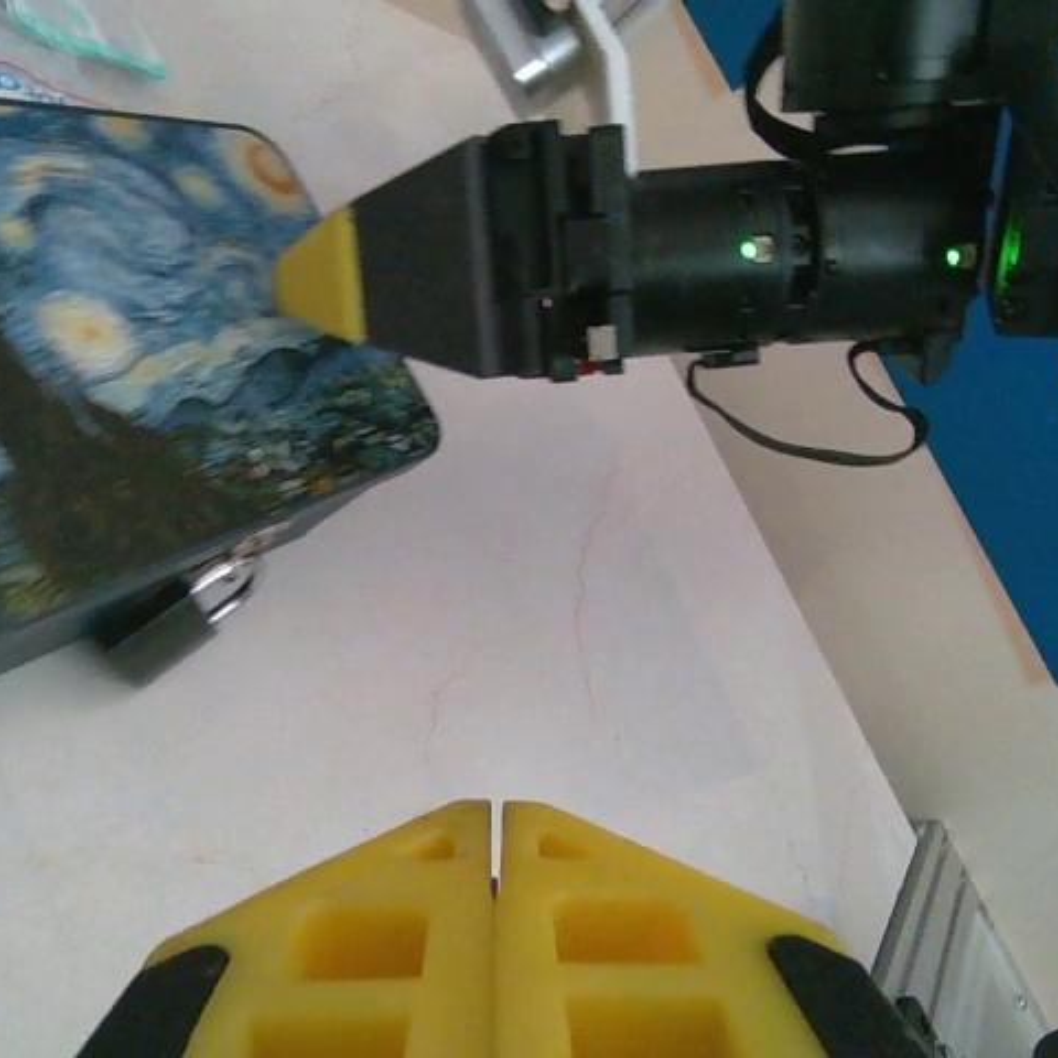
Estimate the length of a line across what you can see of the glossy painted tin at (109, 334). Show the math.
True size ≈ 15.4 cm
Edge pixels: (109, 113), (109, 653)
Size in the image = 653 − 113 = 540 px
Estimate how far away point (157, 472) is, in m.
0.208
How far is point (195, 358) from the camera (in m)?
0.231
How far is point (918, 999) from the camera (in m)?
0.535
